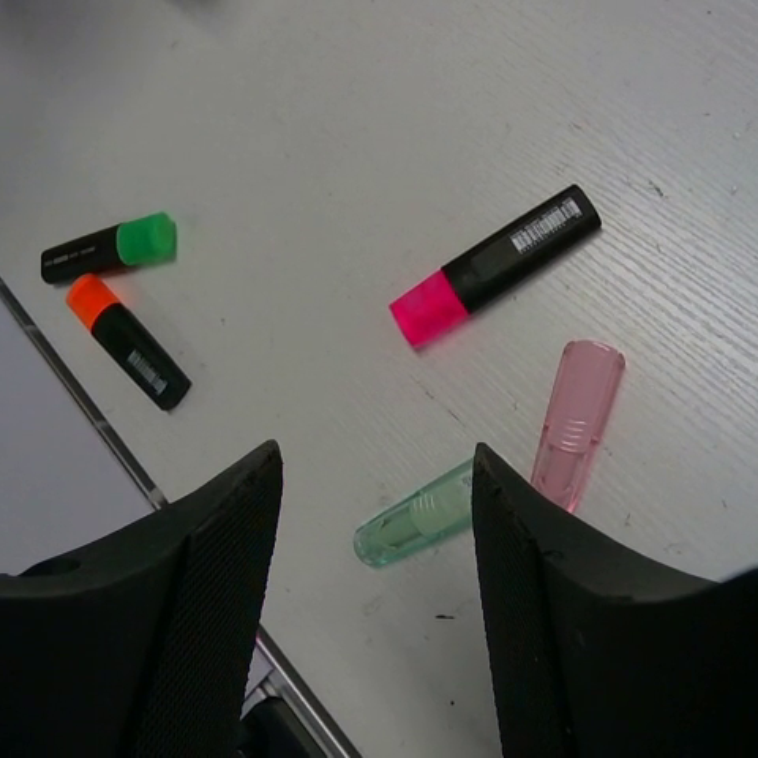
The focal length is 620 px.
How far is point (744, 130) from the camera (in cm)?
26.4
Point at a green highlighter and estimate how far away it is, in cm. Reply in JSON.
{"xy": [435, 512], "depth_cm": 28.8}
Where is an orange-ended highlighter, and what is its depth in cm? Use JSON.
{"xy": [114, 327], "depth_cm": 36.9}
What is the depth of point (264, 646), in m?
0.33
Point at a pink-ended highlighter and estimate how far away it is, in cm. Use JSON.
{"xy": [592, 367], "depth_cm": 26.7}
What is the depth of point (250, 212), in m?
0.36
